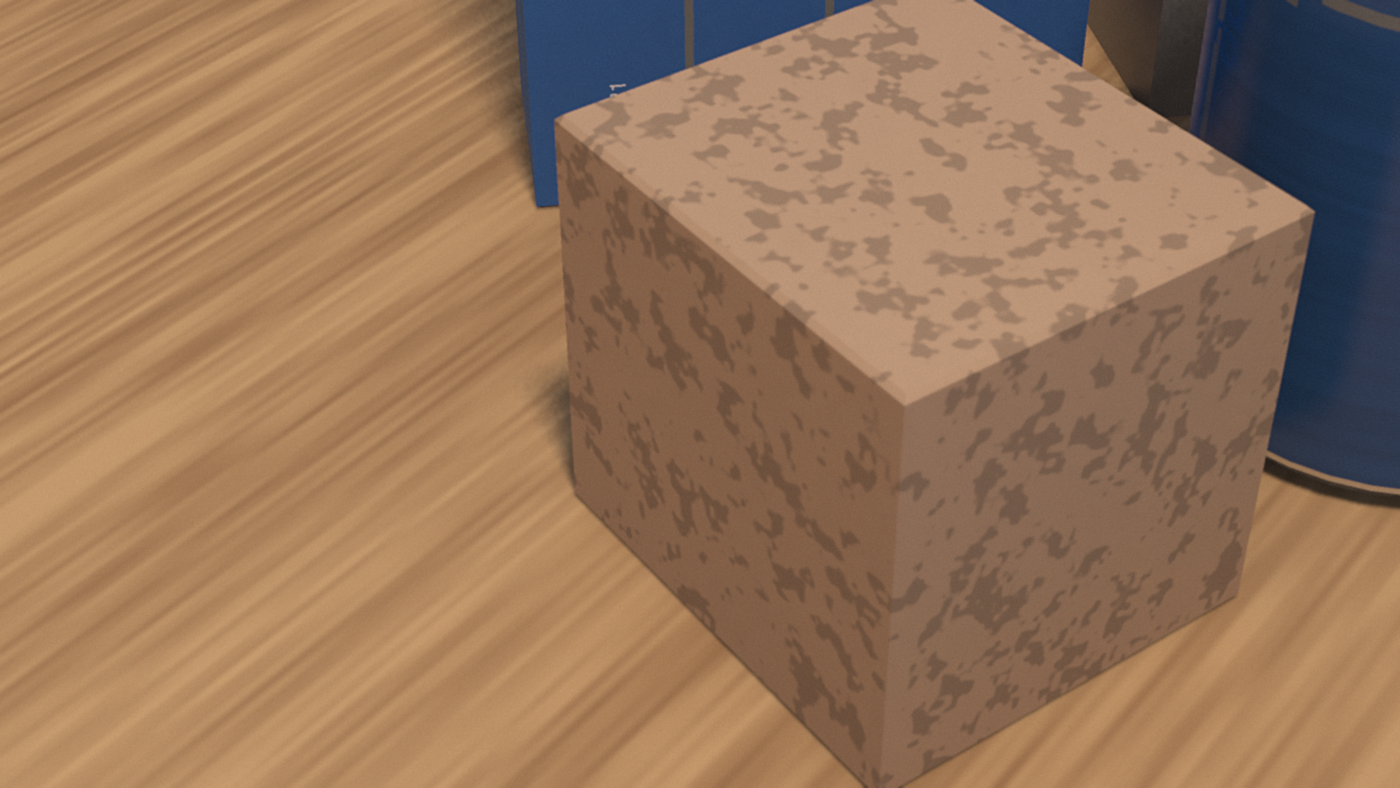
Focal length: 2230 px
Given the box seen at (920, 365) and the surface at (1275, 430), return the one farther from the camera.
surface at (1275, 430)
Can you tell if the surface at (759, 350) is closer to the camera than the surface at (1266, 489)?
yes
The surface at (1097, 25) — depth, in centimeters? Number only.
40.8
